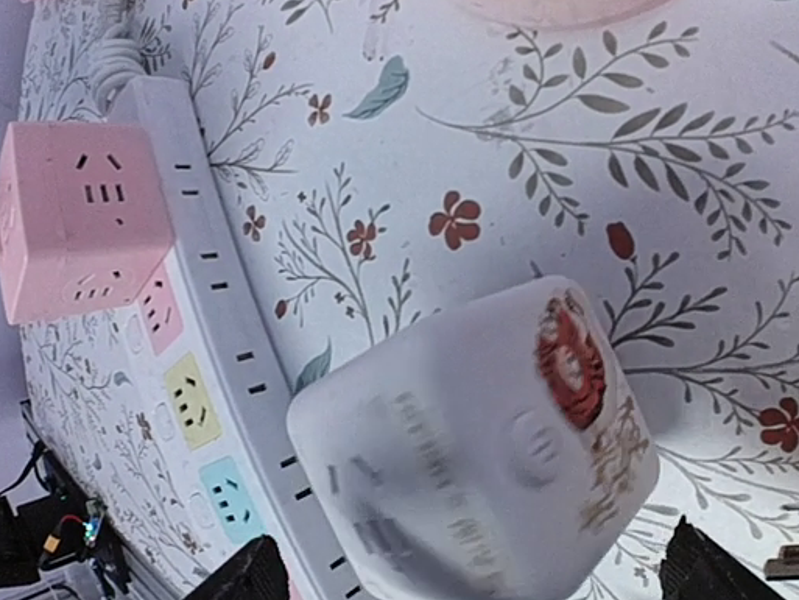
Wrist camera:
<question>What's the left-right and up-down distance between where the gripper is pointing and the white cube at (474,446) in centimeters?</question>
<answer>Left: 0.0 centimeters, up: 2.8 centimeters</answer>
<question>Camera-to-white cube at (474,446) range in centimeters?</question>
<answer>Approximately 8.5 centimeters</answer>
